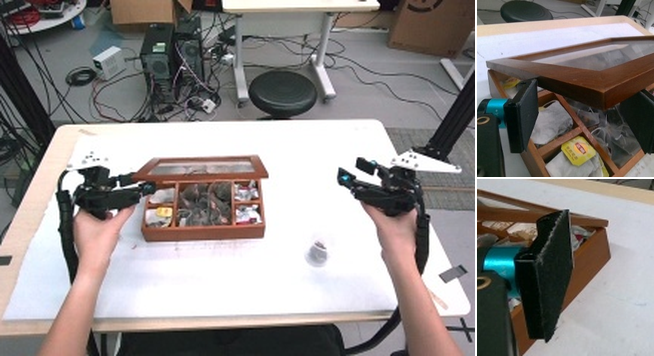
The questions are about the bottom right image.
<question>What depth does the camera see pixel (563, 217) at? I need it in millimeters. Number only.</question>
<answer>104</answer>
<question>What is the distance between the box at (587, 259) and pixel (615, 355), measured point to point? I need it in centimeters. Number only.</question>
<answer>12</answer>
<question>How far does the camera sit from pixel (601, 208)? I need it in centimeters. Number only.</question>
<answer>49</answer>
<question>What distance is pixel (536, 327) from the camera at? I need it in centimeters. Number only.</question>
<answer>8</answer>
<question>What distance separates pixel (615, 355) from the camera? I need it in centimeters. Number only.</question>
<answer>27</answer>
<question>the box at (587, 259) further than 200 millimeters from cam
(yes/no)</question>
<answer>Yes.</answer>
